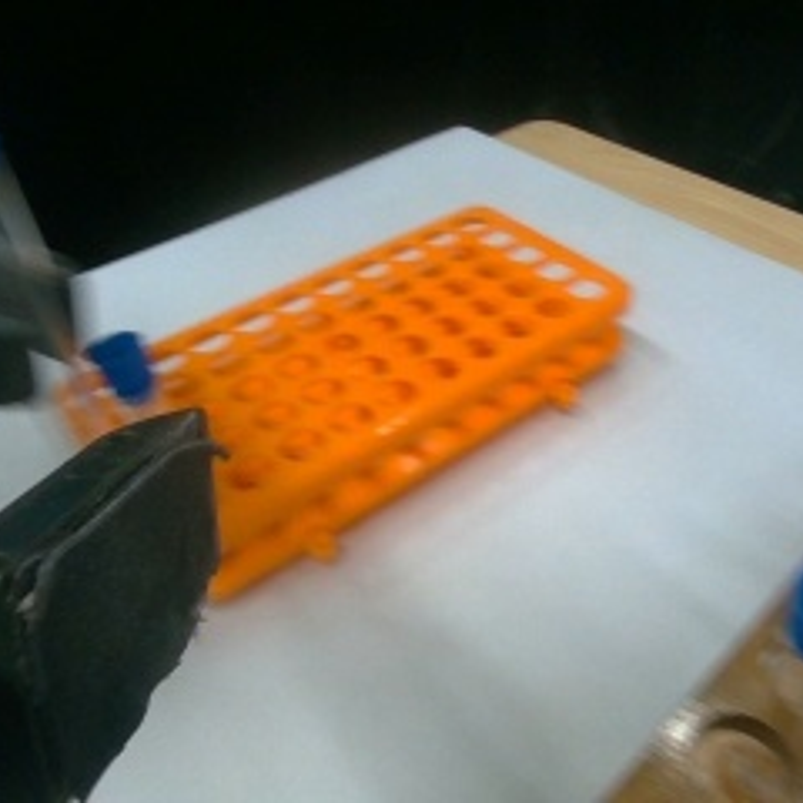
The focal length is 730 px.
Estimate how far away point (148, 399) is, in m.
0.225
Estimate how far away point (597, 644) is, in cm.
26.9
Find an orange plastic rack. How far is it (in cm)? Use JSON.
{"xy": [369, 369], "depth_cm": 32.3}
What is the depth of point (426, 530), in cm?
31.2
